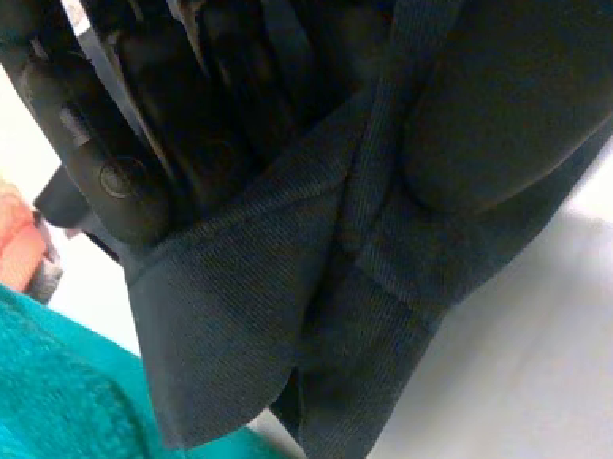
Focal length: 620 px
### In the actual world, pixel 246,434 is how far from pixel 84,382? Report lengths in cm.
About 5.9 cm, straight-line.

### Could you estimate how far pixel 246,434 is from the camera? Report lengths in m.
Estimated at 0.162 m.

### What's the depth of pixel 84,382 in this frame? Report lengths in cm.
It's 18.8 cm away.

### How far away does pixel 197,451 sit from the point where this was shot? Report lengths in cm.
Depth: 16.6 cm.

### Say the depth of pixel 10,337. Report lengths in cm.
Estimated at 19.4 cm.

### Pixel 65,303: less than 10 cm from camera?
No

